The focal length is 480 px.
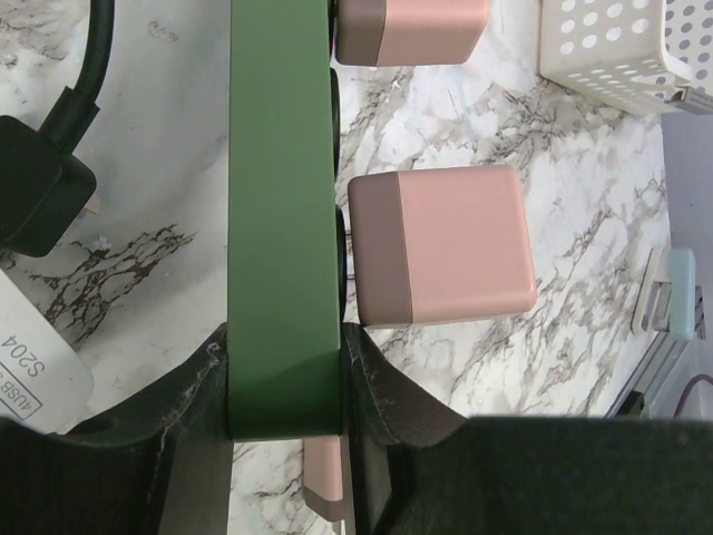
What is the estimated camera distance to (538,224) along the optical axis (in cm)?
40.3

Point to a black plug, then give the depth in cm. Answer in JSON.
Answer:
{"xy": [18, 184], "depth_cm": 13.7}

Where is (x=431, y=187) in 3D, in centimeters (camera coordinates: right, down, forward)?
(1.9, -2.1, 12.8)

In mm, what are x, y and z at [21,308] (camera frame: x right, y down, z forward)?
(-100, 12, 135)

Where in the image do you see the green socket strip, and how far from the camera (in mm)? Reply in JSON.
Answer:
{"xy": [283, 167], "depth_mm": 126}

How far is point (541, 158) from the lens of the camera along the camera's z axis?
0.398m

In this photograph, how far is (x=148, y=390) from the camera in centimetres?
8.8

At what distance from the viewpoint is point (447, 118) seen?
313 millimetres

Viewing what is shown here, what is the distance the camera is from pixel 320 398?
0.384ft

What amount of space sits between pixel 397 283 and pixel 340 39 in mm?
80

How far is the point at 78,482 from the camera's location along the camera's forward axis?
0.150 ft

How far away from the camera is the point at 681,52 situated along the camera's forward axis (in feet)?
1.583

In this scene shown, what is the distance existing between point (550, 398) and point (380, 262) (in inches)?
14.94

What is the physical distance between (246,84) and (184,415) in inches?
3.59

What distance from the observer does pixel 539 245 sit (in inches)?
15.99

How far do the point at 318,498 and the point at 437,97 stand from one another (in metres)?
0.243

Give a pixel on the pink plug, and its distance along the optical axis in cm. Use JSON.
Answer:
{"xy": [441, 245], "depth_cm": 12.5}

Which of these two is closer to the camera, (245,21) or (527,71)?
(245,21)

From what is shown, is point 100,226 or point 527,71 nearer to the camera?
point 100,226

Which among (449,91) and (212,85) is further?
(449,91)
